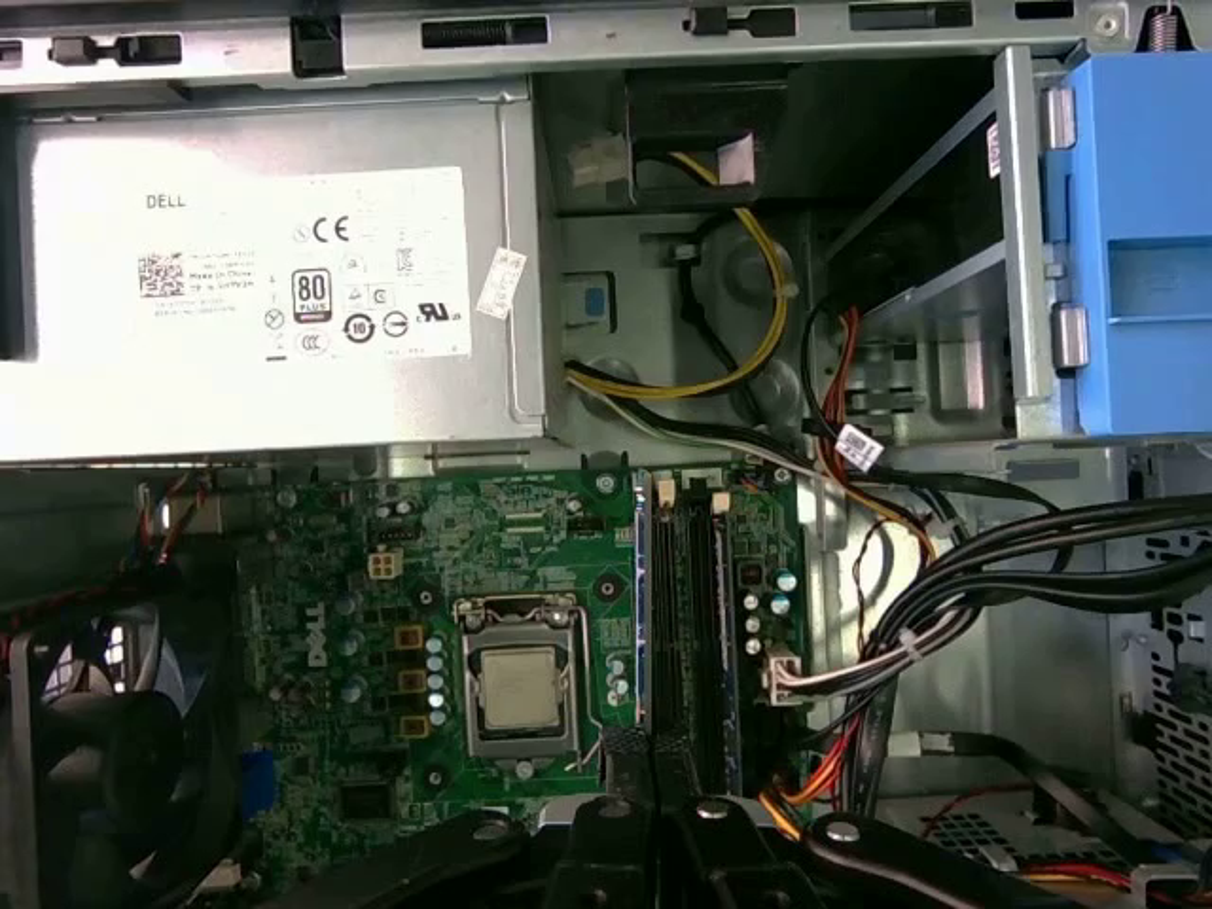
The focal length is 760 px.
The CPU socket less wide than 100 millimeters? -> Yes.
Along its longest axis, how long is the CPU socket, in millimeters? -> 67
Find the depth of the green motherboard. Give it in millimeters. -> 308
